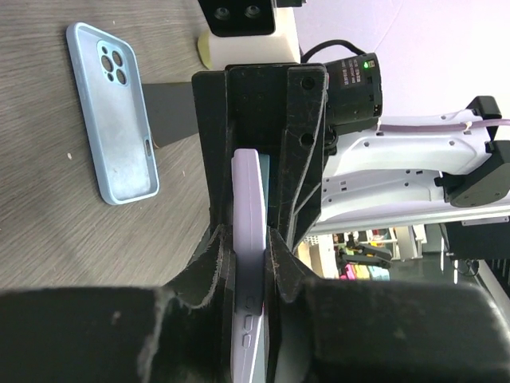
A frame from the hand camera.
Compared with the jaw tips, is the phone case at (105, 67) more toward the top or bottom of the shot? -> top
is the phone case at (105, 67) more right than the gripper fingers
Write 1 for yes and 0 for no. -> 0
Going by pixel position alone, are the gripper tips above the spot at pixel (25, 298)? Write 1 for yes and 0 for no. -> 1
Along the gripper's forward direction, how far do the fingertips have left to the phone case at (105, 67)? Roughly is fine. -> roughly 9 in
